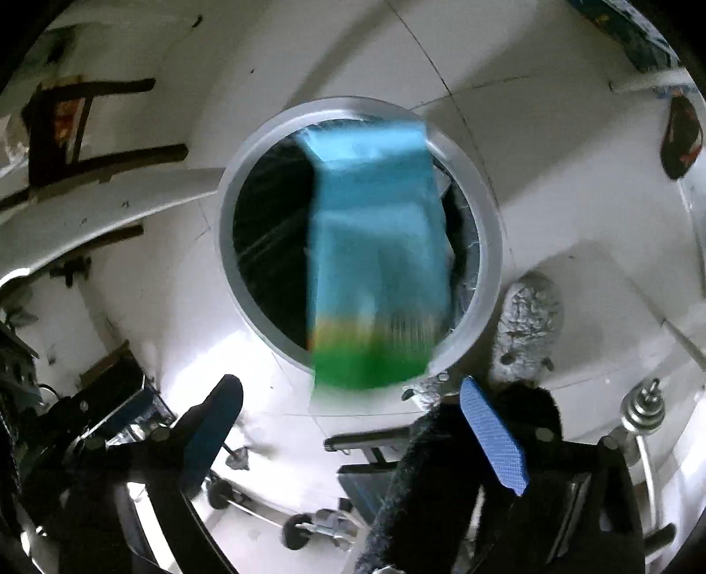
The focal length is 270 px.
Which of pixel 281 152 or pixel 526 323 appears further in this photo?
pixel 526 323

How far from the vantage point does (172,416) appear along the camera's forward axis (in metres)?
1.427

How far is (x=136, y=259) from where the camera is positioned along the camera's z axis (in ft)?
2.722

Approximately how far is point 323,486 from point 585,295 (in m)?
1.215

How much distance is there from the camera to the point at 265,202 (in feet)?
0.867

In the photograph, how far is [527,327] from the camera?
0.383 metres

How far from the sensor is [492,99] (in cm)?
30.1

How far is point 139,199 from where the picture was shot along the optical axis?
0.278 meters

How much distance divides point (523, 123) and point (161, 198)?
22.24 inches

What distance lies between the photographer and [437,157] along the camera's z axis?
151 millimetres

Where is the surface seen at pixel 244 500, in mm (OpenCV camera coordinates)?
(-916, 1689, 1672)

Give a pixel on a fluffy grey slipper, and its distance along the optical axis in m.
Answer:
(529, 322), 0.381 m

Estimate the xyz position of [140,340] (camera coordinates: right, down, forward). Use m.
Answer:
(-1.160, 0.235, 1.142)

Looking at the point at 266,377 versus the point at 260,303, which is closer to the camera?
the point at 260,303

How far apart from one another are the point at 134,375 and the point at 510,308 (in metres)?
2.021

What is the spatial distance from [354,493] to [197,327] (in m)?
0.744

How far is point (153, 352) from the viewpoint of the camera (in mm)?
1112

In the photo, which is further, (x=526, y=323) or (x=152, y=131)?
(x=152, y=131)
